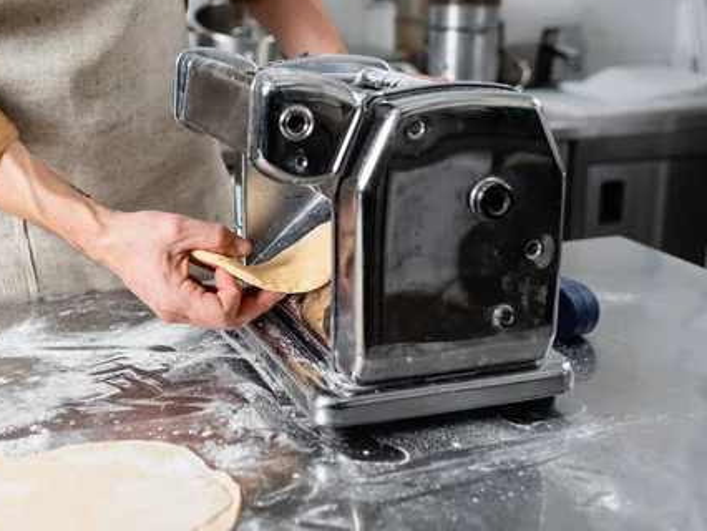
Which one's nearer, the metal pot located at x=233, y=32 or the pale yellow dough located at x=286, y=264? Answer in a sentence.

Between the metal pot located at x=233, y=32 and the pale yellow dough located at x=286, y=264, the lens is nearest to the pale yellow dough.

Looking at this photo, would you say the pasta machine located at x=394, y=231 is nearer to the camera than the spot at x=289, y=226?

Yes

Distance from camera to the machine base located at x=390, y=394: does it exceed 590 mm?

Yes

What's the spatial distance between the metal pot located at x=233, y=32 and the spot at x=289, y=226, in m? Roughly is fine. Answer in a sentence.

Taking depth into account, the metal pot located at x=233, y=32 and the spot at x=289, y=226 are 1.11 m apart.

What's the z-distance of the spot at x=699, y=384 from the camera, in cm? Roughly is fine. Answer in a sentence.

The range from the camera to the spot at x=699, y=384 is 118 cm.

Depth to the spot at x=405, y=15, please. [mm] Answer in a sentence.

Seen from the camera, the spot at x=405, y=15 lies at a depth of 2580 mm.

